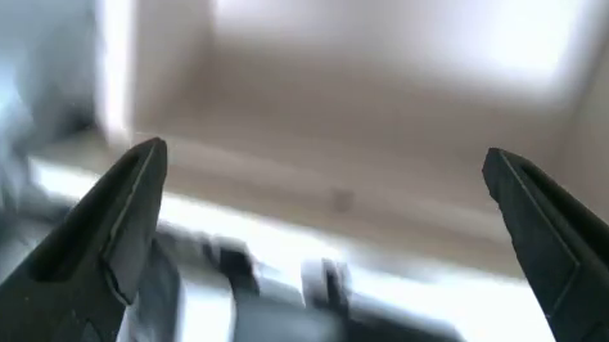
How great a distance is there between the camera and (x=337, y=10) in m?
0.359

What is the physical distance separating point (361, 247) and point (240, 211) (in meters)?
0.071

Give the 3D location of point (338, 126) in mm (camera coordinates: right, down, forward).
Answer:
(31, -41, 385)

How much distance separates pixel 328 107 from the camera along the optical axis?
384mm

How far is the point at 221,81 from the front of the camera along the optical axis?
0.388 metres

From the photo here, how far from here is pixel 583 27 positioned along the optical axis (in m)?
0.336

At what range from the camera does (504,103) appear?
36.3cm

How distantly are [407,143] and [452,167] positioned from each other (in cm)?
4.4

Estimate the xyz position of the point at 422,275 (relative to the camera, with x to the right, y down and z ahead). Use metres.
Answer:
(0.065, 0.059, 0.233)

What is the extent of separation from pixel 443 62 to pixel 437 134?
0.206ft

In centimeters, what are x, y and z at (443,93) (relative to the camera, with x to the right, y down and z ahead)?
(12.2, -6.8, 36.8)

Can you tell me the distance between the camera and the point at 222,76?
387 mm

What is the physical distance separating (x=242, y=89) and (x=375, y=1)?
141 millimetres

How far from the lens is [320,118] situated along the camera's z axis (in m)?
0.387

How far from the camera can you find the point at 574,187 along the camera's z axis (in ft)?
1.018

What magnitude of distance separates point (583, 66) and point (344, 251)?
0.261 metres

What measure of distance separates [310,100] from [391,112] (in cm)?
7.4

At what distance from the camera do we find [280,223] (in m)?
0.237
